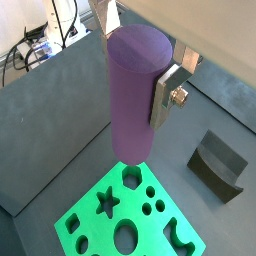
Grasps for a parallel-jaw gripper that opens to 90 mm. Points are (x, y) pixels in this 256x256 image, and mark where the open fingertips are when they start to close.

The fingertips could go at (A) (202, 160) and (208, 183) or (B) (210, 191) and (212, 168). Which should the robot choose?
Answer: B

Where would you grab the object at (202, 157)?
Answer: [[215, 196], [217, 169]]

